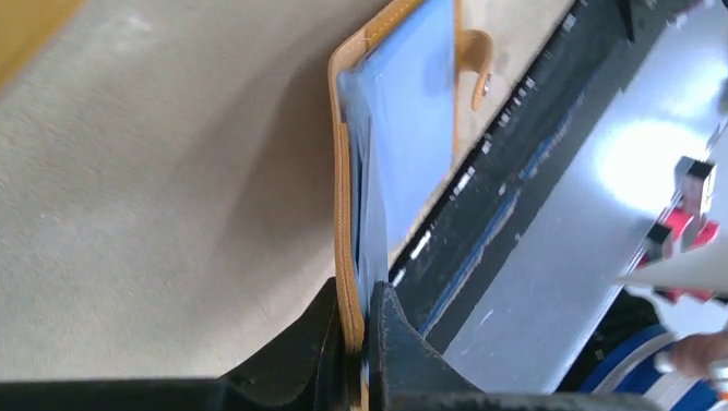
Prompt: What depth does the camera see pixel [179, 97] at?
Response: Roughly 14.6 cm

Prompt: If you stretched a string from pixel [143, 205] straight to pixel [642, 181], how long would it be?
Response: Roughly 54.2 cm

Prompt: What's the depth of pixel [180, 58] in this frame?
Response: Roughly 14.1 cm

Prompt: Measure how much further back pixel [697, 118] is relative to pixel [466, 226].
Response: Roughly 27.8 cm

Prompt: What's the distance from my viewpoint to pixel [143, 205]?
Response: Roughly 15.4 cm

Prompt: Guess how far pixel [642, 181] is from the lens.
Response: Roughly 52.6 cm

